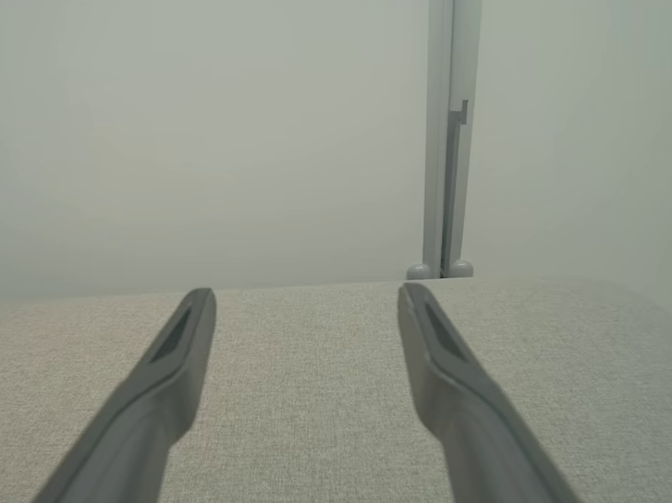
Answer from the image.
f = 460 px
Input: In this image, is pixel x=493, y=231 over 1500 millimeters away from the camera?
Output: nope
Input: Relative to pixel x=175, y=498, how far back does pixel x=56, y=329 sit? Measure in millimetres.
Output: 163 millimeters
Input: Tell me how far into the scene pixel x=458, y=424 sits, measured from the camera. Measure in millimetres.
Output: 79 millimeters
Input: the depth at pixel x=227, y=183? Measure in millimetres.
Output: 706 millimeters
